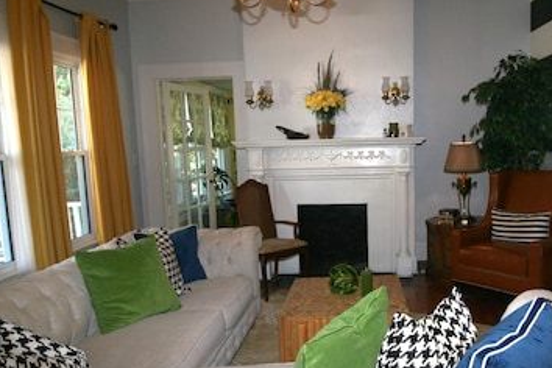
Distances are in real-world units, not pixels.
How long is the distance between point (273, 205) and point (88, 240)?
1609 mm

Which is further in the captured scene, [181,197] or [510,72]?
[181,197]

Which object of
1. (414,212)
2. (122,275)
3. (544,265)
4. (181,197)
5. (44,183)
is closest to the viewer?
(122,275)

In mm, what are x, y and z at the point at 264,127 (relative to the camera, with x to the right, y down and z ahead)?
(-84, -544, 4598)

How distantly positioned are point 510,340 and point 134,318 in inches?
72.9

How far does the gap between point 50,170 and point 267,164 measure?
174 cm

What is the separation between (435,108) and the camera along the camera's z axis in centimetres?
458

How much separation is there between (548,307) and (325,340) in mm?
604

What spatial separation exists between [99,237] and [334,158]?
216 cm

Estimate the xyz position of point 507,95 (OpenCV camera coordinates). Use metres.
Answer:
(2.03, -0.78, 3.81)

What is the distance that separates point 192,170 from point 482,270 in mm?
3389

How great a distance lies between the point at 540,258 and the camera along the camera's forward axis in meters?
2.97

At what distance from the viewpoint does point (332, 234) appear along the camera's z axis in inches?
175

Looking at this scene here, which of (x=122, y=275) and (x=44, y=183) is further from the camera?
(x=44, y=183)

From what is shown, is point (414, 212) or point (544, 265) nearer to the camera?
point (544, 265)

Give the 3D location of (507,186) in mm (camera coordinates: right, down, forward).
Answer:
(2013, 17, 3733)

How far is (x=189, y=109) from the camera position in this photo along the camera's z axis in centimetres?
547

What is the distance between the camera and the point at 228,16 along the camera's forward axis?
483 cm

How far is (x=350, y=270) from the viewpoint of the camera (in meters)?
2.65

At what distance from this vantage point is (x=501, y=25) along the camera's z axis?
438 cm

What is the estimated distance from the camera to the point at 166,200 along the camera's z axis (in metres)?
5.09

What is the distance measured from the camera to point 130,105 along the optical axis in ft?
16.5

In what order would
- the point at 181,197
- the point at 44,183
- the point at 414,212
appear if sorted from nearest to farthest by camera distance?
the point at 44,183 → the point at 414,212 → the point at 181,197
